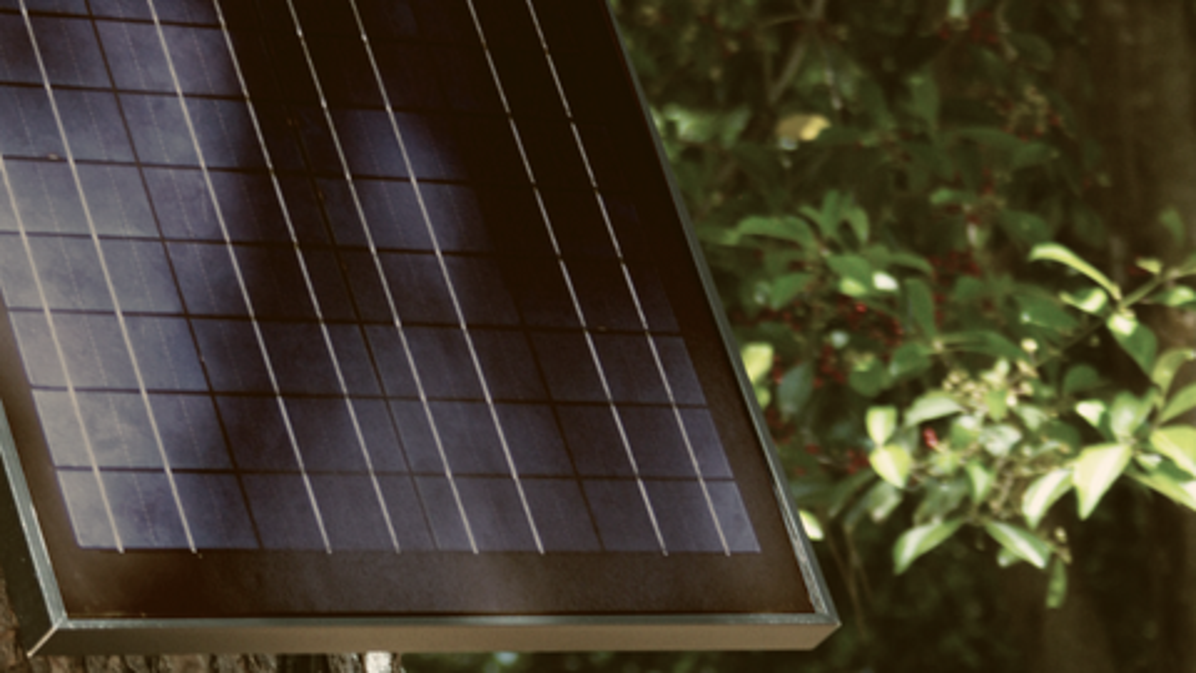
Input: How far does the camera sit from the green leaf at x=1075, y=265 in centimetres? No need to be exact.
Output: The camera is 115 cm from the green leaf at x=1075, y=265.
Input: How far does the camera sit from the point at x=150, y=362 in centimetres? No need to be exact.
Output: The camera is 67 cm from the point at x=150, y=362.
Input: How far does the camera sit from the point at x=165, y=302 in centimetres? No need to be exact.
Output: The camera is 68 cm from the point at x=165, y=302.
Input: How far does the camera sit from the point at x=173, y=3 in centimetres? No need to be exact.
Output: The camera is 75 cm from the point at x=173, y=3.
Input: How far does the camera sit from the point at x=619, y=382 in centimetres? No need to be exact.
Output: The camera is 74 cm from the point at x=619, y=382.
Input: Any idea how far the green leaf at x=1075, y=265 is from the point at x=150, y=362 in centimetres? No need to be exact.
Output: roughly 64 cm
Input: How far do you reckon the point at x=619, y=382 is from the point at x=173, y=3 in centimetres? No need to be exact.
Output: Looks like 22 cm.
